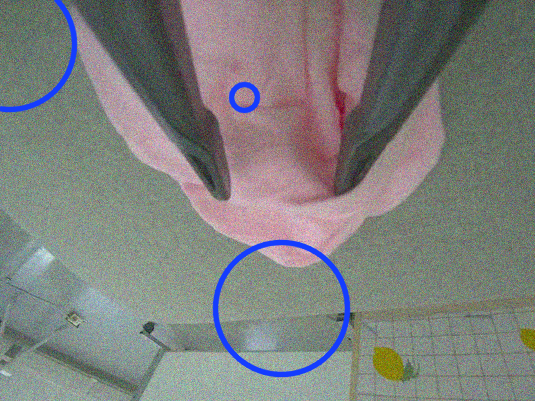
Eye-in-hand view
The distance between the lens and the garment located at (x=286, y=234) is 20.8 cm.
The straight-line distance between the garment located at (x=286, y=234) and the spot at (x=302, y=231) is 1.4 cm.
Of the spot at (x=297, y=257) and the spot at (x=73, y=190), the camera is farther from the spot at (x=73, y=190).
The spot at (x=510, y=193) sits 16.3 cm from the camera.
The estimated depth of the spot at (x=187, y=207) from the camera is 27.3 cm.
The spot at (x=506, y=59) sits 12.5 cm from the camera.
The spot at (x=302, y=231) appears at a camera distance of 19.8 cm.
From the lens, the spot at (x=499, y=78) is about 13.0 cm away.
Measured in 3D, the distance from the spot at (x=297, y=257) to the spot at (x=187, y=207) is 12.4 cm.
